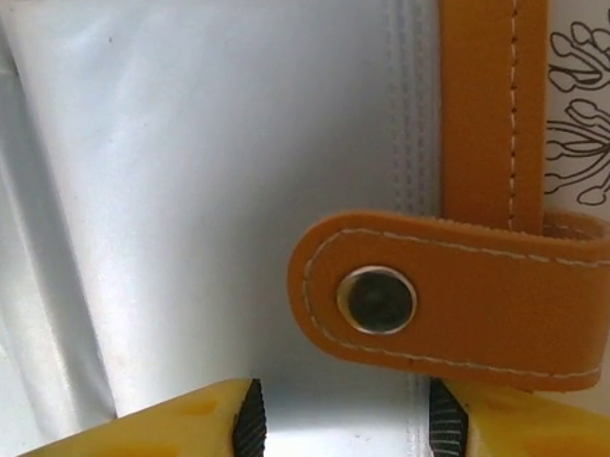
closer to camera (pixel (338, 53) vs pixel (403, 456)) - pixel (338, 53)
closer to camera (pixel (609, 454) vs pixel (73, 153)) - pixel (609, 454)
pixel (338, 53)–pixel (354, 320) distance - 3 cm
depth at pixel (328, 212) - 8 cm
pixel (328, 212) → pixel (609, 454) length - 5 cm
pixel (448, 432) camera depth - 8 cm
